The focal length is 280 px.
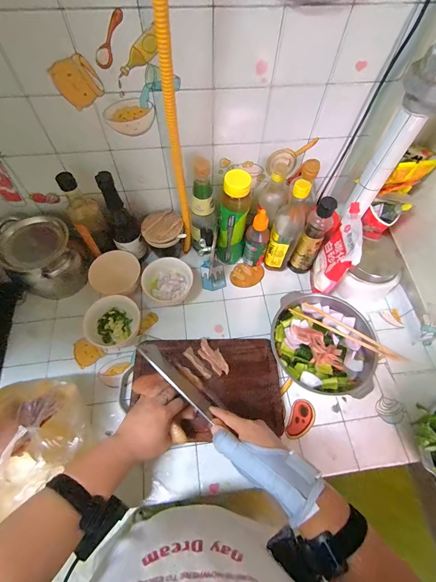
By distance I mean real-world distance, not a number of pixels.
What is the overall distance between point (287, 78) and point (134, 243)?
442 millimetres

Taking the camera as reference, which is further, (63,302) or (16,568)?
(63,302)

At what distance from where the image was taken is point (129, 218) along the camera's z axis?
0.610m

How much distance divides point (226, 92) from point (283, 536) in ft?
2.166

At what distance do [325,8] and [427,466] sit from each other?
74.6 cm

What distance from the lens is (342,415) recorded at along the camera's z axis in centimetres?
55.9

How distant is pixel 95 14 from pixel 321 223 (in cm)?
48.6

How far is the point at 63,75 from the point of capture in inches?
16.75

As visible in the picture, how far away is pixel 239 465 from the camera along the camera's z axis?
38.0cm

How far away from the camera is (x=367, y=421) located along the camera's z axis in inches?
21.66

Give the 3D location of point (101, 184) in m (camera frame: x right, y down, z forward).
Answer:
(-0.222, -0.203, 0.529)

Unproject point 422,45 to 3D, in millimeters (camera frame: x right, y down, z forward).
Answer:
(326, -391, 442)

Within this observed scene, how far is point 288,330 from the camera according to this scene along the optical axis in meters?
0.627

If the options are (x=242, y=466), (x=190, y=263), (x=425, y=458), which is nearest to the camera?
(x=242, y=466)

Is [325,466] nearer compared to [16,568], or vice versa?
[16,568]

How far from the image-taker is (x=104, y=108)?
18.47 inches

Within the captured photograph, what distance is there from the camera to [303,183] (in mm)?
500

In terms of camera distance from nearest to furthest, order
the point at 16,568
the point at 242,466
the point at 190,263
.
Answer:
the point at 16,568
the point at 242,466
the point at 190,263

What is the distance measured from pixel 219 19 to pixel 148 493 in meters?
0.760

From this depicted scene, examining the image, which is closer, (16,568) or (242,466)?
(16,568)

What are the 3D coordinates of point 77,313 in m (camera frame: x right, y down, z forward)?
(-0.330, 0.053, 0.651)

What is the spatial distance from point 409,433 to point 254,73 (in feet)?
2.318

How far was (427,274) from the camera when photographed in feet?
2.041
